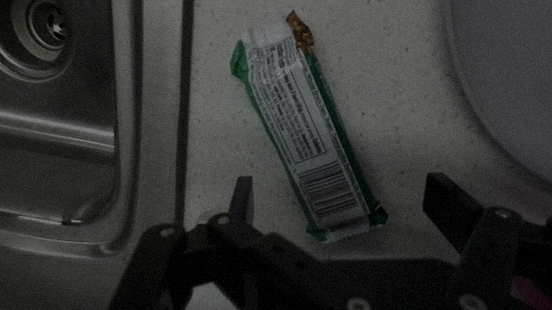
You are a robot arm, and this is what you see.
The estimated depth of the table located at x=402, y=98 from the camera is 18.2 centimetres.
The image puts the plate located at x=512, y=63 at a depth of 16.3 centimetres.
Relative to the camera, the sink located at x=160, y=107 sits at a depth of 19.9 centimetres.
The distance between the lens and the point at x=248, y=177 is 15.4 centimetres.
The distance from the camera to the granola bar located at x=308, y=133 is 17.0 centimetres.
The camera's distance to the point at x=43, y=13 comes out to 35.6 centimetres.
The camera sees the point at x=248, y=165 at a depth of 20.9 centimetres.
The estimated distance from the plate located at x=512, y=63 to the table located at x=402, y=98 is 5.5 centimetres.
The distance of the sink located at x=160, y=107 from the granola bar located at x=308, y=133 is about 9.6 centimetres.
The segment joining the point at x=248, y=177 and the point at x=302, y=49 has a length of 7.1 centimetres.
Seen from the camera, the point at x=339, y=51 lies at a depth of 17.7 centimetres.
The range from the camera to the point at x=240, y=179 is 15.2 centimetres.
